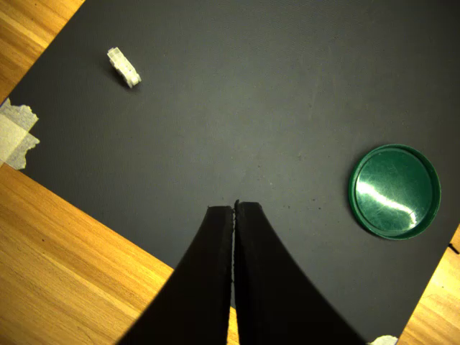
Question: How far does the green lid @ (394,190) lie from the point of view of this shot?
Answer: 381 mm

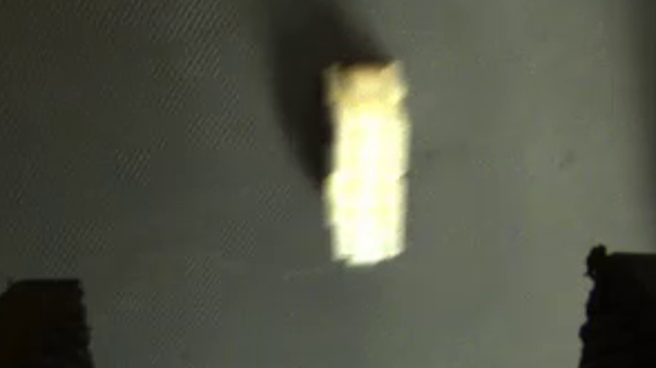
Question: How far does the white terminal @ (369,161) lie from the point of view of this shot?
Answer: 241 mm

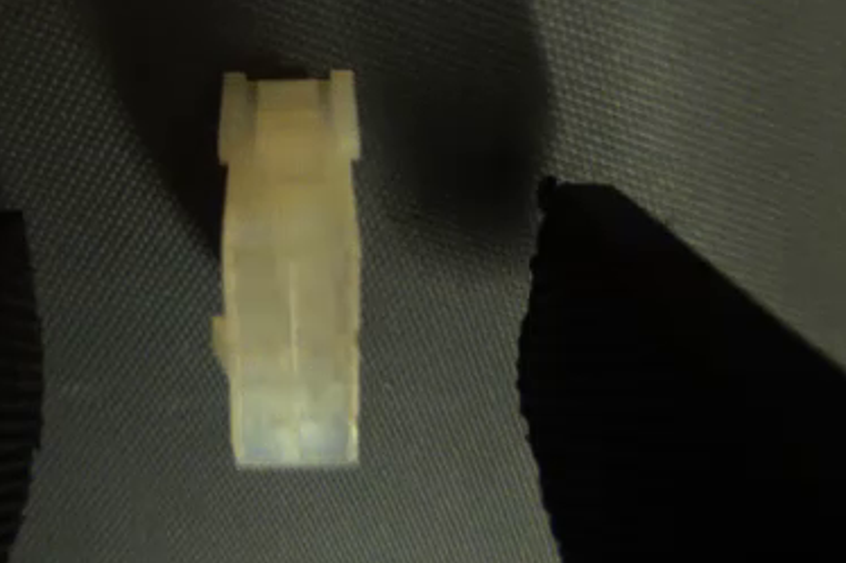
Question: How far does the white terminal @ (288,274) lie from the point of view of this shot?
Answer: 116 mm

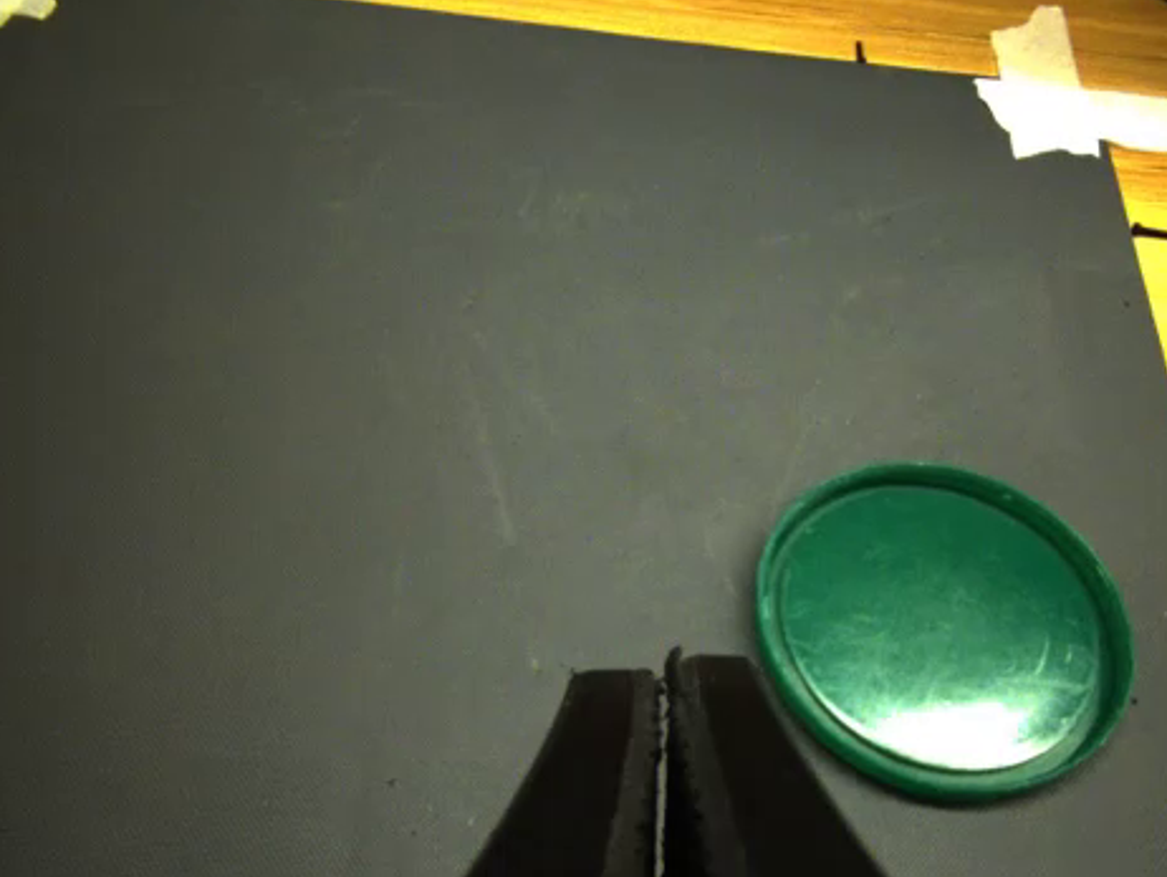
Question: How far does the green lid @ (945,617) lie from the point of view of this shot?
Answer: 301 mm

